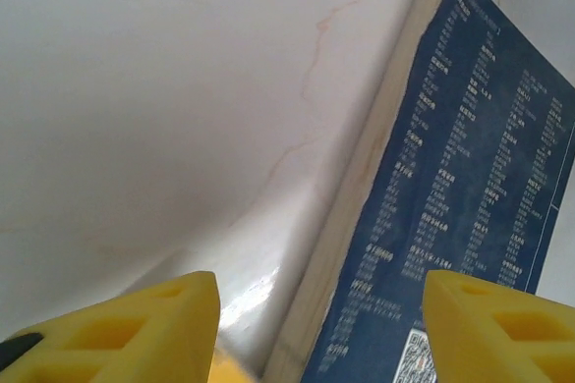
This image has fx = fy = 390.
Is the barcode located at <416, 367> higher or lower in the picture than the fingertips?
The barcode located at <416, 367> is lower in the picture.
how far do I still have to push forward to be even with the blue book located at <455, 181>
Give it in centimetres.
Roughly 7.6 cm.
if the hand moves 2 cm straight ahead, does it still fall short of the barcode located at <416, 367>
yep
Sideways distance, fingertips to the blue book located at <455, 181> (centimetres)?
Estimate: 5.9 cm right.
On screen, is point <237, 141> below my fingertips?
Nope.
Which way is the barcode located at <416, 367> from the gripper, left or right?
right
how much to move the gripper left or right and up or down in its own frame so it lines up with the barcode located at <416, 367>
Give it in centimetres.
You'd move 4.0 cm right and 8.0 cm down.
